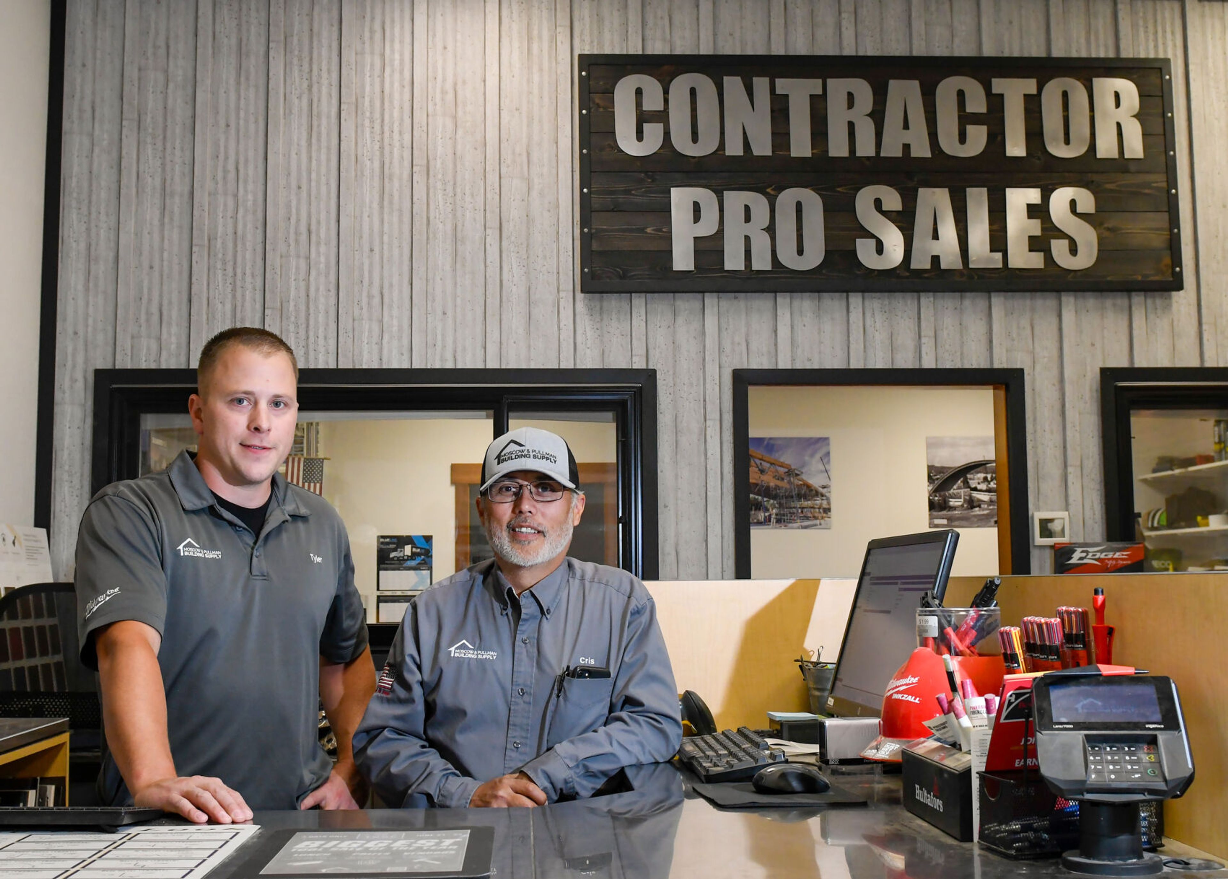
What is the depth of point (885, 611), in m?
1.979
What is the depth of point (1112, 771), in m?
1.105
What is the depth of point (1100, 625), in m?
1.441
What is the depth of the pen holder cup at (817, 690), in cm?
234.4
